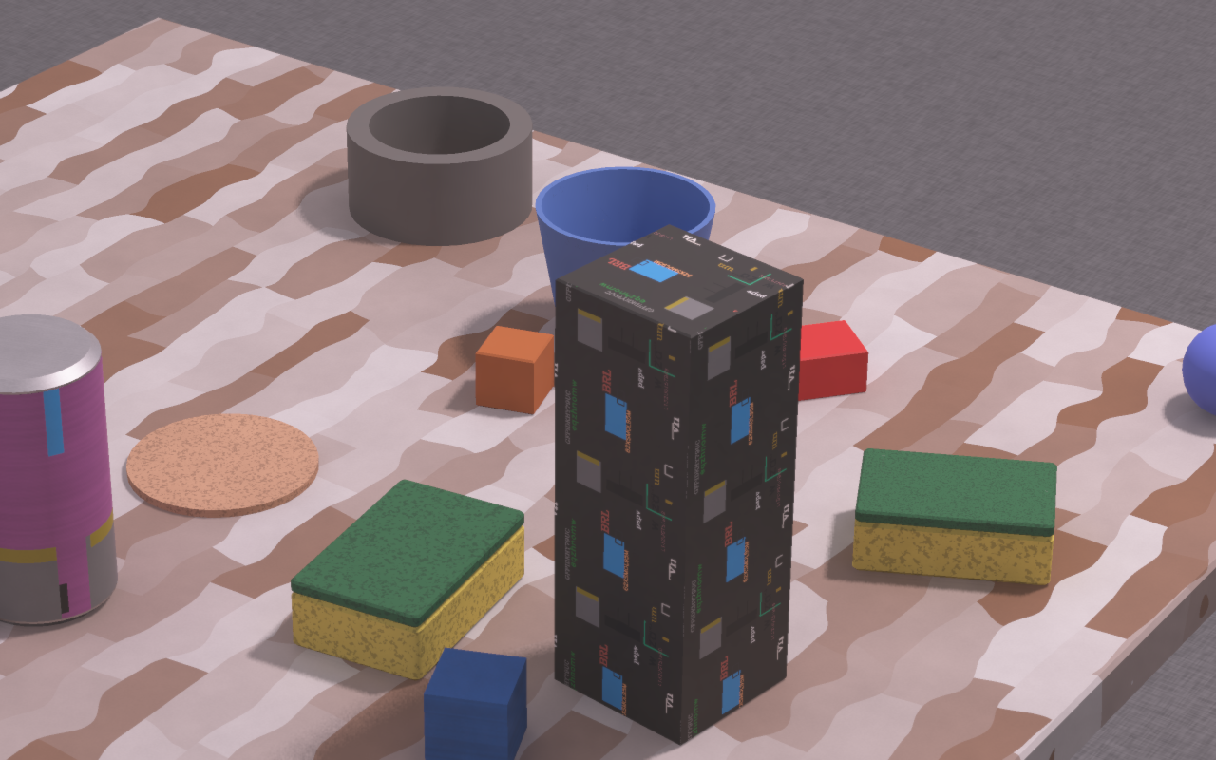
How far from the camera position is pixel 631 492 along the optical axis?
131.5cm

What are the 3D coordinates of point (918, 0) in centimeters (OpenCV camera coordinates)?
(37.9, -46.3, 402.7)

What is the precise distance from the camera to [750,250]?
174.9cm

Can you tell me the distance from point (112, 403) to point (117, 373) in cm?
3.0

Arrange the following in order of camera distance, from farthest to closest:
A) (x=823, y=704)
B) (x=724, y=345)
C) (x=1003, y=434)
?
(x=1003, y=434) > (x=823, y=704) > (x=724, y=345)

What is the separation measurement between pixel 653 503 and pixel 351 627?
0.162 metres

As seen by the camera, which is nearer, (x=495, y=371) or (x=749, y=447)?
(x=749, y=447)

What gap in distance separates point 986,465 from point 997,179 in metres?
2.125

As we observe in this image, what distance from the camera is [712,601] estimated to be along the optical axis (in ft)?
4.370

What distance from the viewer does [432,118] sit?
1809 mm

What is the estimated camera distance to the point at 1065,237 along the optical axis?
346.0 cm

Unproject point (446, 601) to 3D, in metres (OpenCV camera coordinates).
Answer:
(-0.069, 0.094, 1.396)

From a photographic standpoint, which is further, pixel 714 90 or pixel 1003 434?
pixel 714 90

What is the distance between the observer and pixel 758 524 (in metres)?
1.339

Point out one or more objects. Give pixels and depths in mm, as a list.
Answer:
- block [514,370]: 1582 mm

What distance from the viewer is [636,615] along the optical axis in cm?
134.0

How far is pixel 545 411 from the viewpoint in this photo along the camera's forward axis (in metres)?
1.594
